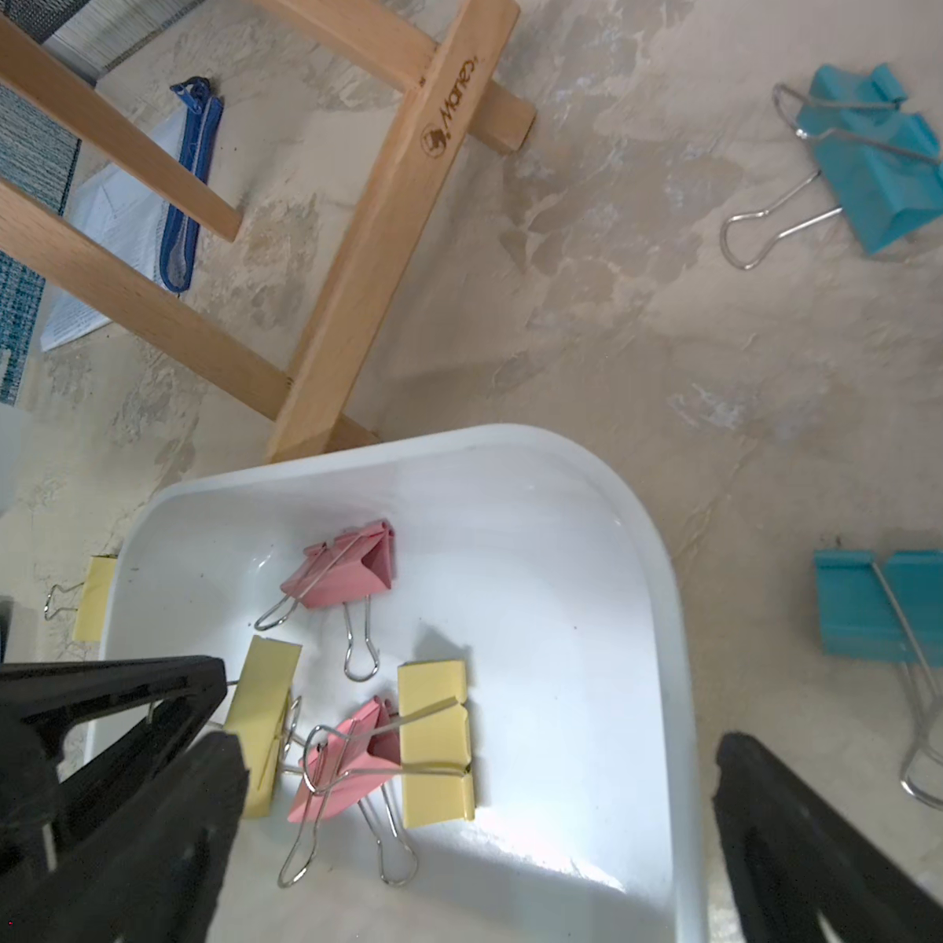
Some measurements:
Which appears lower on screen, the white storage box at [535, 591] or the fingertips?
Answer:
In the picture, the fingertips appear lower than the white storage box at [535, 591].
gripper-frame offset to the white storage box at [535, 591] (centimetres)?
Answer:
The hand-frame displacement from the fingertips to the white storage box at [535, 591] is 2.1cm to the right, 4.2cm down and 9.9cm forward.
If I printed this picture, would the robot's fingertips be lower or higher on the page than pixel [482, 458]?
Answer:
In the picture, the robot's fingertips appear lower than pixel [482, 458].
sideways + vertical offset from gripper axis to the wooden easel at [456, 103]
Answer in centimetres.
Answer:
The alignment correction needed for the wooden easel at [456, 103] in the gripper's own frame is 0.9cm to the left and 11.3cm up.
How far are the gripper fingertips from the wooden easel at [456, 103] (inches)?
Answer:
The fingertips are 8.1in from the wooden easel at [456, 103].
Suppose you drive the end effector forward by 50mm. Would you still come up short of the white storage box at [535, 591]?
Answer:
Yes
